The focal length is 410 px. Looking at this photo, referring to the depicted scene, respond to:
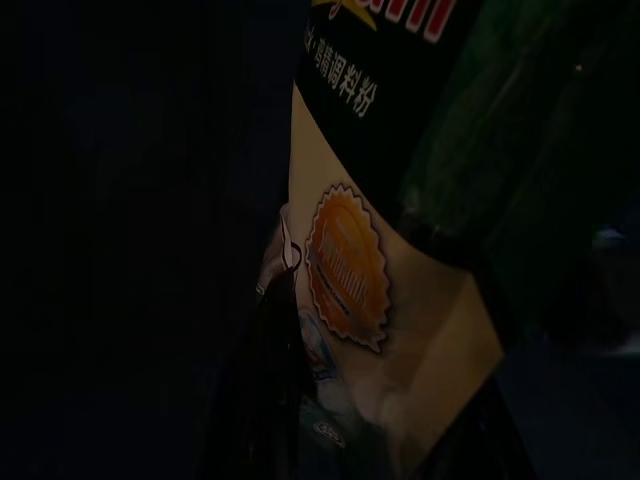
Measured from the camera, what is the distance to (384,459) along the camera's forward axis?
0.067m

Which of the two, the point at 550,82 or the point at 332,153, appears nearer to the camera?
the point at 550,82

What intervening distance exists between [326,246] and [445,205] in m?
0.021

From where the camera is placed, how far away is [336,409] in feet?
0.235

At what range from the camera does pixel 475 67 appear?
4.8 centimetres

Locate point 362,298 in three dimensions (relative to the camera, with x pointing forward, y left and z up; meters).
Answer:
(0.062, -0.006, -0.009)

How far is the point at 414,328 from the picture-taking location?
0.060 meters

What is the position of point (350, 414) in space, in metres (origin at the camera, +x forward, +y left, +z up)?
(0.069, -0.005, -0.030)

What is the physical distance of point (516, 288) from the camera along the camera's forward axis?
0.172 feet

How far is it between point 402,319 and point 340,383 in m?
0.017

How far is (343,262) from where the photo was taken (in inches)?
2.50

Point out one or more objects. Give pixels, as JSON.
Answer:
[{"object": "packet", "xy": [400, 249]}]

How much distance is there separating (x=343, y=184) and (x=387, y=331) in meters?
0.023

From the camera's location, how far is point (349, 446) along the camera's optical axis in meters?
0.073

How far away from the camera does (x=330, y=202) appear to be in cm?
6.5

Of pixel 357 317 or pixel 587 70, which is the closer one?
pixel 587 70

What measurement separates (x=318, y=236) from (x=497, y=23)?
0.038 m
